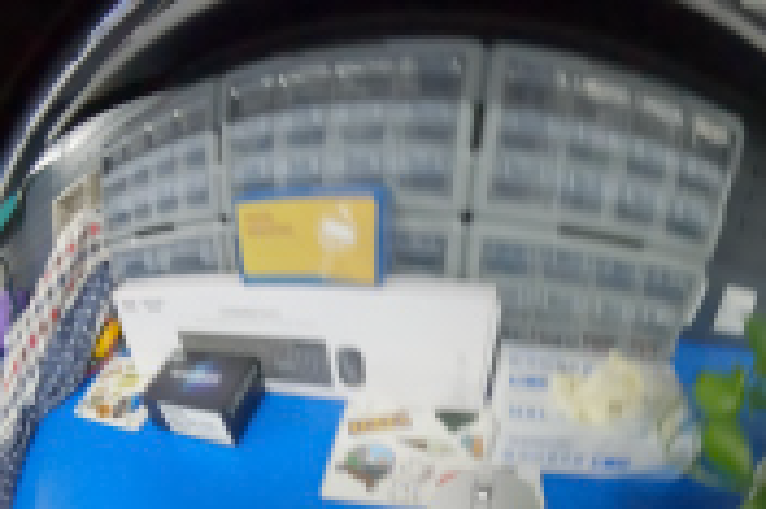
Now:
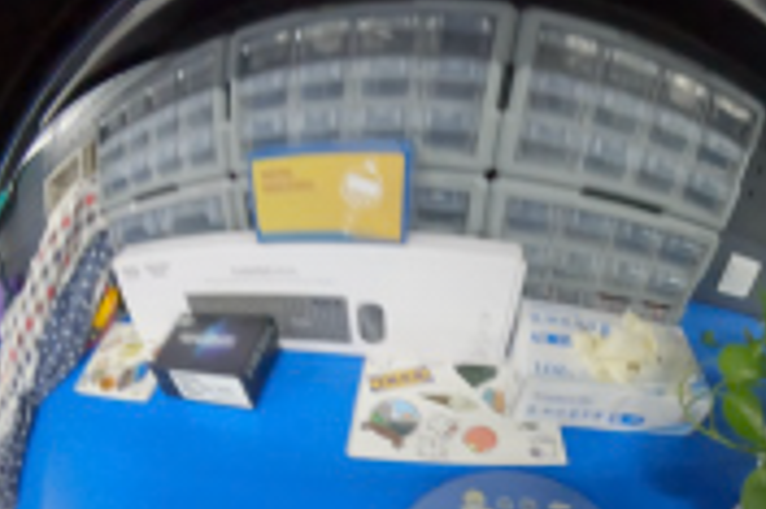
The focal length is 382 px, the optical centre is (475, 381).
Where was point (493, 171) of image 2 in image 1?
[469, 214]
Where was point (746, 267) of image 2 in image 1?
[741, 301]
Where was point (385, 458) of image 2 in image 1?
[357, 501]
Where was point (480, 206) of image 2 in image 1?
[458, 249]
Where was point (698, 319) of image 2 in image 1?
[693, 358]
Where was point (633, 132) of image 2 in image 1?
[608, 164]
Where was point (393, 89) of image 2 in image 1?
[370, 133]
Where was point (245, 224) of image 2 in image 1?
[235, 266]
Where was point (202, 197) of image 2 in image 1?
[196, 238]
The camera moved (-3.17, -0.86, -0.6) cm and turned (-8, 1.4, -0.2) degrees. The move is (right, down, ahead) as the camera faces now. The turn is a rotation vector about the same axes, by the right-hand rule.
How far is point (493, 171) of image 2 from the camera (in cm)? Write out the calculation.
Same point in image 1: (469, 214)
Lens distortion: too large to triangulate
Depth ~ 33.6 cm
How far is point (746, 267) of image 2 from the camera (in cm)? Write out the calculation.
Same point in image 1: (741, 301)
Lens distortion: too large to triangulate
Depth ~ 55.2 cm
